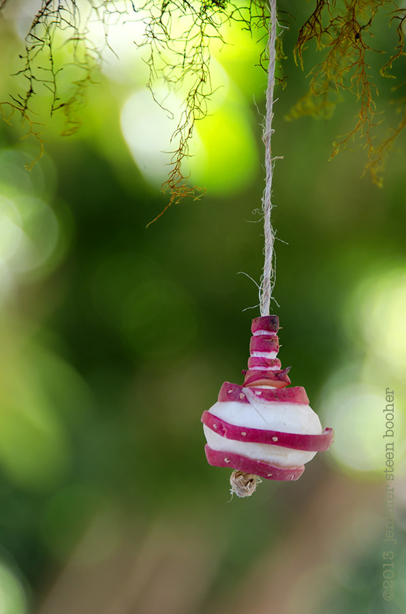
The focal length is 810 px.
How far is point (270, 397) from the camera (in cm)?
21.9
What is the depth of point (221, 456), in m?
0.220
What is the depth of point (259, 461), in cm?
21.6
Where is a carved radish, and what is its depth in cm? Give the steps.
Pixel: (263, 419)
Edge pixels: (251, 494), (267, 316)
Size in pixels = √((267 − 251)² + (494 − 316)²) = 179 px
Real size ≈ 4.8 cm
Distance from the camera = focal length × real size / size in pixels = 810 × 4.8 / 179 = 21.7 cm
